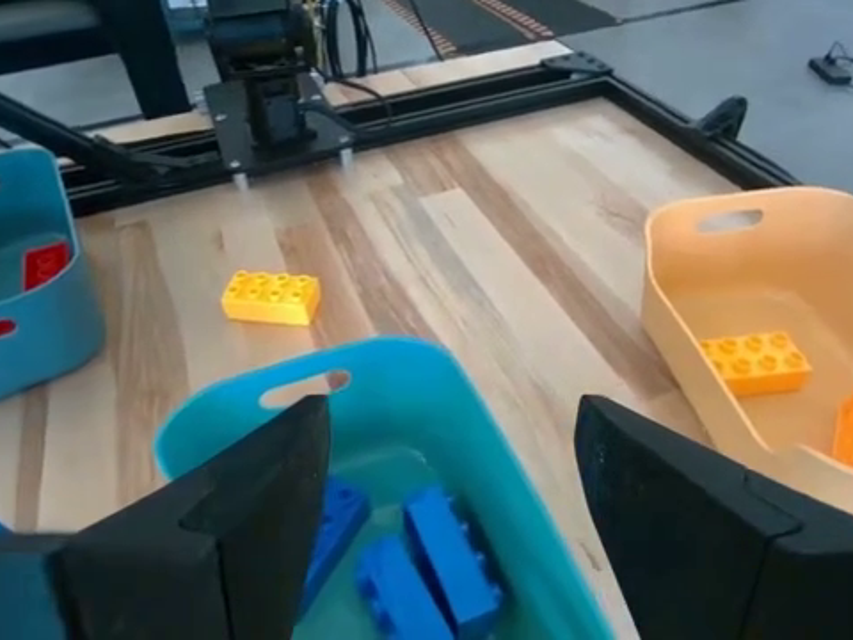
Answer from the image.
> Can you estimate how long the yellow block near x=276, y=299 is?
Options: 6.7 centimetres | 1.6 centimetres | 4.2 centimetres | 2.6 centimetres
6.7 centimetres
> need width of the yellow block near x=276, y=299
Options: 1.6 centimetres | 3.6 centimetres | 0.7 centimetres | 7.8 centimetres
3.6 centimetres
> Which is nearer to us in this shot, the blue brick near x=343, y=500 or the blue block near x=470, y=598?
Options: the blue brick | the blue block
the blue block
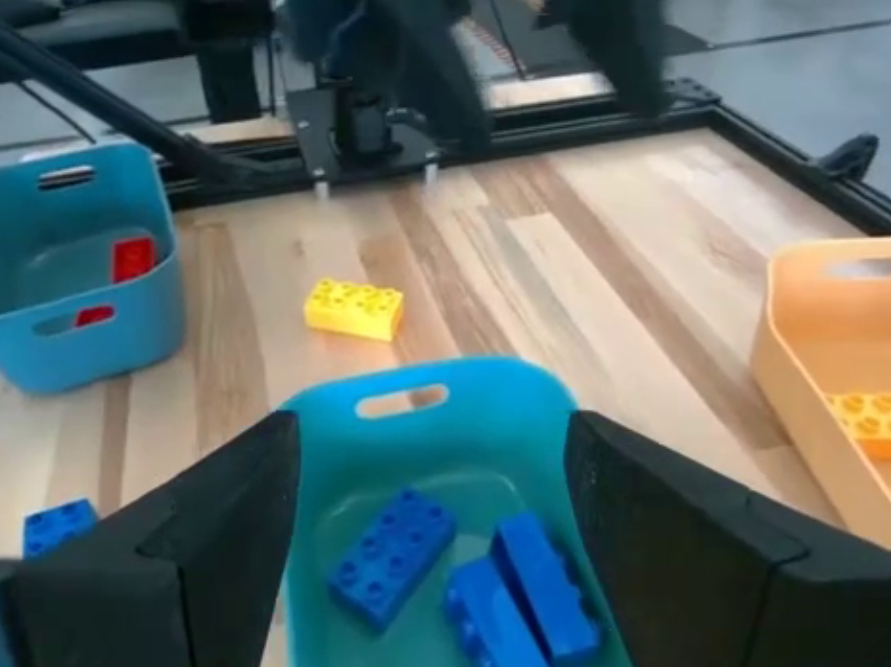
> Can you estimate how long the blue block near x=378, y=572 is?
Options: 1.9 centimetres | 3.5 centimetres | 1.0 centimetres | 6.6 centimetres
6.6 centimetres
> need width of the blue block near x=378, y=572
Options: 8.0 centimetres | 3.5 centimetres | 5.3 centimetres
3.5 centimetres
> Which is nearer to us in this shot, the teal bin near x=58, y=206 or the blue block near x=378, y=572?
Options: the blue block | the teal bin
the blue block
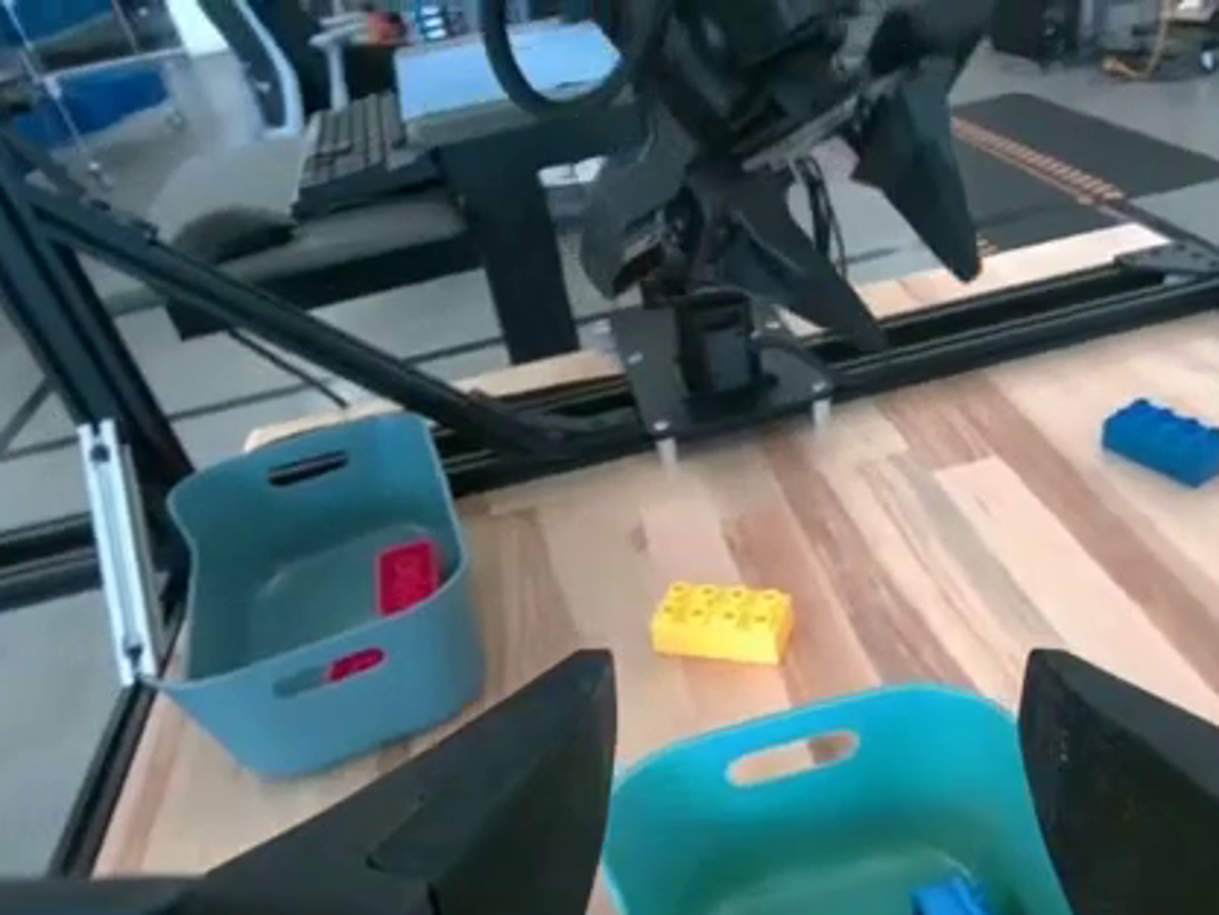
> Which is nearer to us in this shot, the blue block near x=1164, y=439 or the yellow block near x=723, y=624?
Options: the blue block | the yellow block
the yellow block
